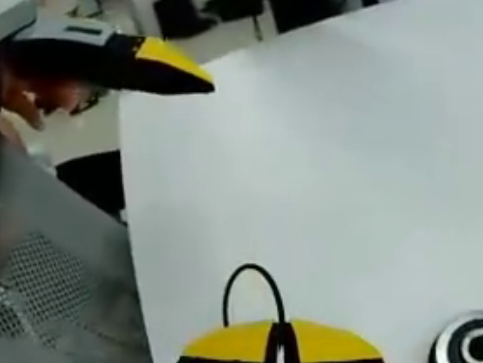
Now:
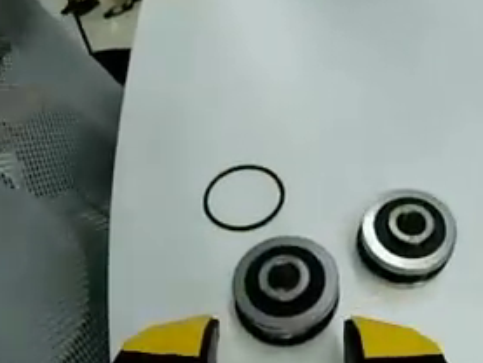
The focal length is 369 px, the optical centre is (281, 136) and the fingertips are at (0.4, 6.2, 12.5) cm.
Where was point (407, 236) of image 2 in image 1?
[480, 362]
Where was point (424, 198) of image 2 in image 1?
out of view
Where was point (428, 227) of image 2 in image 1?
out of view
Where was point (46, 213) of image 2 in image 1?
out of view
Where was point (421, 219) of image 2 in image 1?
out of view
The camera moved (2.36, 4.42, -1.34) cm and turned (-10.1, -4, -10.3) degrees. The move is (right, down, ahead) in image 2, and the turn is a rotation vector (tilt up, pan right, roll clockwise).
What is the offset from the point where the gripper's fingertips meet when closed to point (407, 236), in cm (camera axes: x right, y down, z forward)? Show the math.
In image 1: (480, 362)
Lens distortion: too large to triangulate
Depth by eye ≈ 13.9 cm
Right of the camera ≈ 5.1 cm
Down from the camera ≈ 4.0 cm
From the fingertips = (right, down, depth) - fingertips = (5.1, 4.0, 13.9) - (0.4, 6.2, 12.5) = (4.7, -2.2, 1.4) cm
Between the fingers? no
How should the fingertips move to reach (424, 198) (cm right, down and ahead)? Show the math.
In image 1: out of view, so can't triangulate
Depth by eye ≈ 15.5 cm
Right of the camera ≈ 6.4 cm
Down from the camera ≈ 2.7 cm
From the fingertips = (right, down, depth) - fingertips = (6.4, 2.7, 15.5) - (0.4, 6.2, 12.5) = (6.0, -3.5, 3.0) cm
Between the fingers? no
